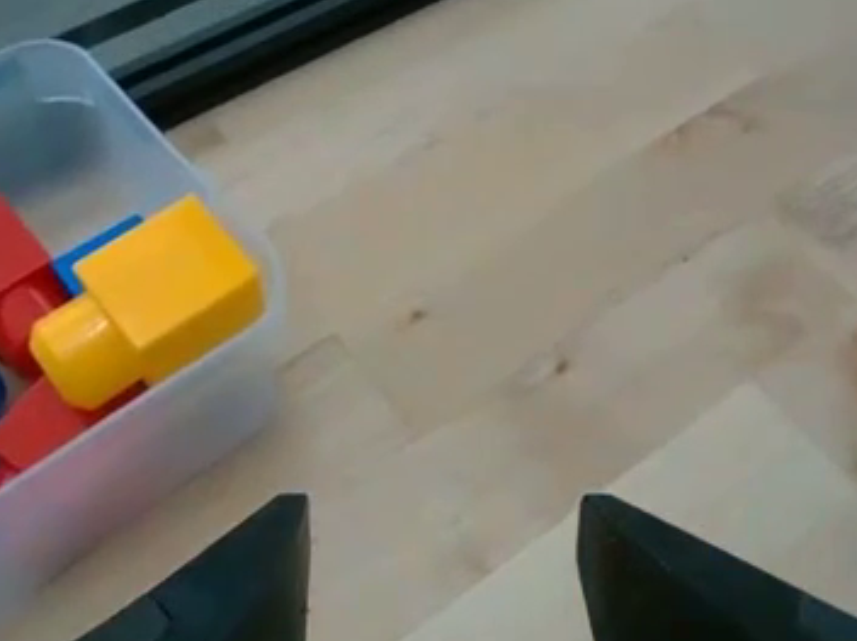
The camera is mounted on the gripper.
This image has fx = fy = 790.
Q: To push the small yellow block @ (168, 302) away from the gripper, which side of it should your hand go on, left or right, as seen from the camera?
[a] right [b] left
A: a
Q: To centre the small yellow block @ (168, 302), which direction would be productive to pan, right or left?
[a] right [b] left
A: b
